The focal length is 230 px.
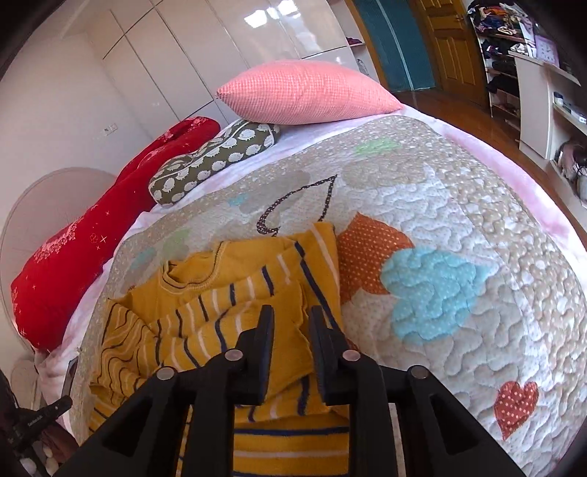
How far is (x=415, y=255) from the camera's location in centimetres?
17.6

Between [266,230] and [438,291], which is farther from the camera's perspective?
[266,230]

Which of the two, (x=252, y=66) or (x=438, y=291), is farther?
(x=252, y=66)

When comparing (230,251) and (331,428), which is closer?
(331,428)

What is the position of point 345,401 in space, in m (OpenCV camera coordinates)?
(0.019, 0.049, 0.062)

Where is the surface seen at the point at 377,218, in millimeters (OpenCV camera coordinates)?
(93, -36, 223)

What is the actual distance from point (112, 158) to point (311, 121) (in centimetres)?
191.8

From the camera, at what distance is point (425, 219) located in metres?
0.192

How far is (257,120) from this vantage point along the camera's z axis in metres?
0.441

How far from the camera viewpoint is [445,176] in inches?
8.23

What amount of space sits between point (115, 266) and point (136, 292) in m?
0.282

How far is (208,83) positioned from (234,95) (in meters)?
1.774

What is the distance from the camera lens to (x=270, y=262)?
0.229 metres

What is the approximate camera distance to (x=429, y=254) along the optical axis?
6.66 inches

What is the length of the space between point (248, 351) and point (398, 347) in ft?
0.373

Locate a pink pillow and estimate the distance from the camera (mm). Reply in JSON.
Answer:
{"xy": [308, 92], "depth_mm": 363}

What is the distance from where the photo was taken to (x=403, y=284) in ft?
0.548

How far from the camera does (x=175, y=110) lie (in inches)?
64.50
